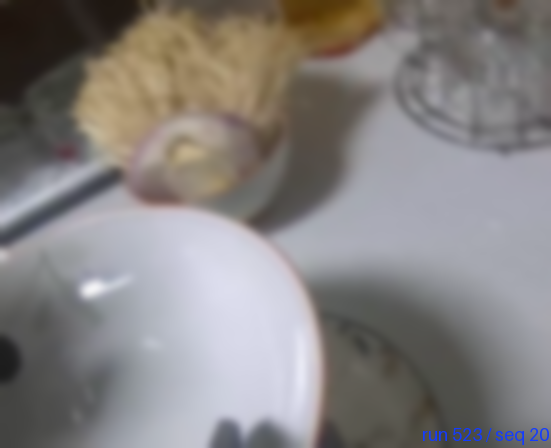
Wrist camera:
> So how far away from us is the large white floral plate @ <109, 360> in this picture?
The range from the camera to the large white floral plate @ <109, 360> is 20.6 cm.
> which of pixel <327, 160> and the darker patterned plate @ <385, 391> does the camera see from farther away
Of the pair pixel <327, 160> and the darker patterned plate @ <385, 391>, the one farther out is pixel <327, 160>.
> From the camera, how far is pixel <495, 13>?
Seen from the camera, pixel <495, 13> lies at a depth of 33.1 cm.
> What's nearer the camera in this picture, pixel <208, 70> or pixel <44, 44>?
Of pixel <208, 70> and pixel <44, 44>, the lower depth value goes to pixel <208, 70>.
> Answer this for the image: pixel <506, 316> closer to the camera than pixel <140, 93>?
Yes
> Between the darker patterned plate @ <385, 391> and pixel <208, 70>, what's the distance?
The estimated distance from pixel <208, 70> to the darker patterned plate @ <385, 391> is 24.4 cm.
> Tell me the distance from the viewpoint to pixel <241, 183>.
Relative to the camera, pixel <241, 183> sits at a depth of 34.7 cm.
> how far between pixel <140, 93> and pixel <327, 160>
Straight-line distance, pixel <140, 93> to pixel <327, 160>: 14.9 cm.
